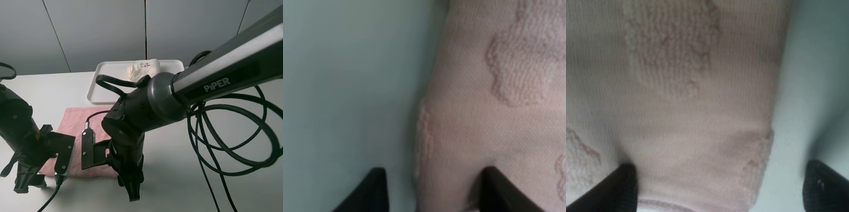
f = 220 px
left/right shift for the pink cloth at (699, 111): Left: 9 mm
